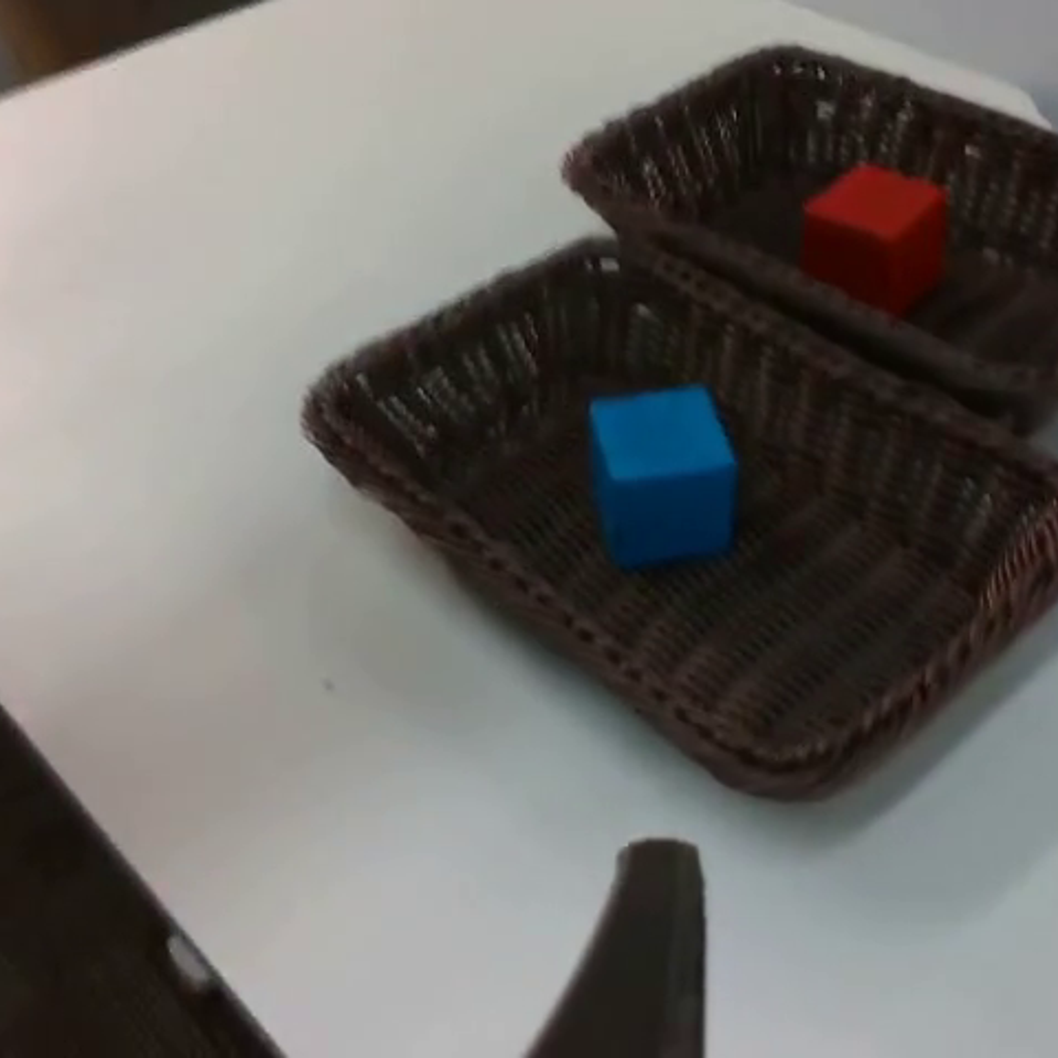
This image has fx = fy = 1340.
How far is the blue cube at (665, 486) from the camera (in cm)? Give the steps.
True span ≈ 6.9 cm
Endpoints: (655, 392), (674, 560)
Span in pixels = √((674 - 655)² + (560 - 392)²) = 169 px
Distance = focal length × true span / span in pixels = 1340 × 6.9 / 169 = 54.7 cm
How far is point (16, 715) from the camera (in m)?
0.522
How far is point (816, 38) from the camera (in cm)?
91.5
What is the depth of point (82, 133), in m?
0.850
